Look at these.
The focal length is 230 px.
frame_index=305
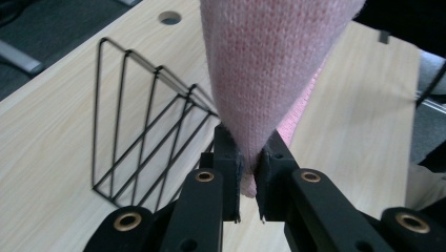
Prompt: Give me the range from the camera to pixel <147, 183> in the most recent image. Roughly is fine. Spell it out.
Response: Three hundred twelve millimetres.

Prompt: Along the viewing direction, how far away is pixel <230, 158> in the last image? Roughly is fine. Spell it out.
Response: Eighty-three millimetres.

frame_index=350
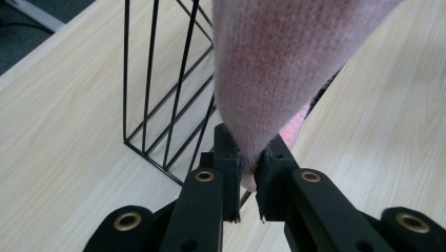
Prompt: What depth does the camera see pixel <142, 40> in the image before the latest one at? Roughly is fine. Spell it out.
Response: Four hundred forty-nine millimetres.

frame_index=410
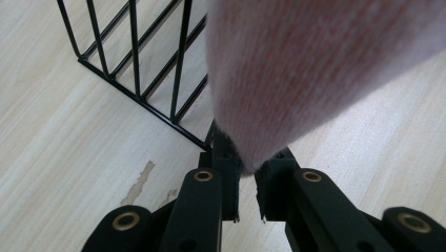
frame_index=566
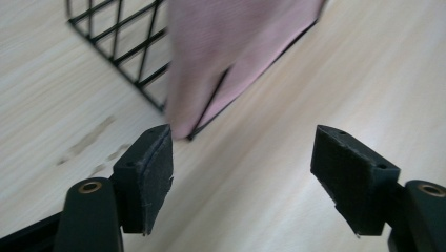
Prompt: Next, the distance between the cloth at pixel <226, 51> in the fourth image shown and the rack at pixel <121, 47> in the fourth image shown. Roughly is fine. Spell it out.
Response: One hundred fifty-six millimetres.

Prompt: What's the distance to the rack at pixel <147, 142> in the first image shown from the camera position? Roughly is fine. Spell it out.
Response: Three hundred forty-one millimetres.

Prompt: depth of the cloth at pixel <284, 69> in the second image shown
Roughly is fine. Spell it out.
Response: Sixty-two millimetres.

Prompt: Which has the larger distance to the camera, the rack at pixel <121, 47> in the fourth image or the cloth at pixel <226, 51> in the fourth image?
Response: The rack.

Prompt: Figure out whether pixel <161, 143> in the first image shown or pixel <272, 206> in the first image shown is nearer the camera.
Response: Pixel <272, 206> in the first image shown.

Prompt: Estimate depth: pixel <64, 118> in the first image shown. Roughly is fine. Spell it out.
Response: Three hundred fifty millimetres.

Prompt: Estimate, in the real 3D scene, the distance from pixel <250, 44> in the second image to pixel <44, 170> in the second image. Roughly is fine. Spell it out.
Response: Three hundred nineteen millimetres.

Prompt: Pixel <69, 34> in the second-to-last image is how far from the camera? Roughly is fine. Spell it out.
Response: One hundred seventy-two millimetres.

